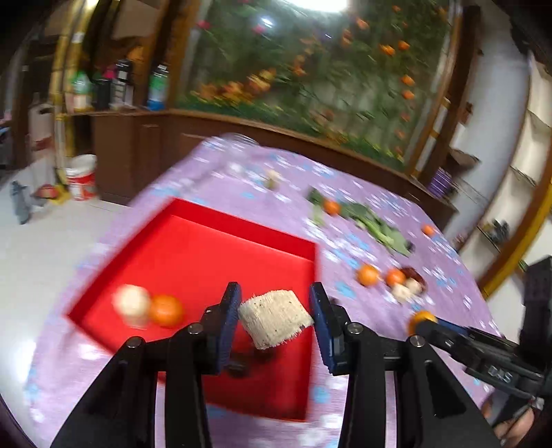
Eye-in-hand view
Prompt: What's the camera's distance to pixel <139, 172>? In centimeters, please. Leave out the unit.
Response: 122.8

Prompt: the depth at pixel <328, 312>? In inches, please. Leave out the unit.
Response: 3.5

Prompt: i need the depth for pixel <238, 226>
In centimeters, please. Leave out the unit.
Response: 30.2

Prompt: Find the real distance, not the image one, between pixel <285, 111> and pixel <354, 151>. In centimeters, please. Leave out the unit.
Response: 54.4

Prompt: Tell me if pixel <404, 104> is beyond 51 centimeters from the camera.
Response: Yep

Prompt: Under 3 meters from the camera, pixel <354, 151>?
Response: Yep

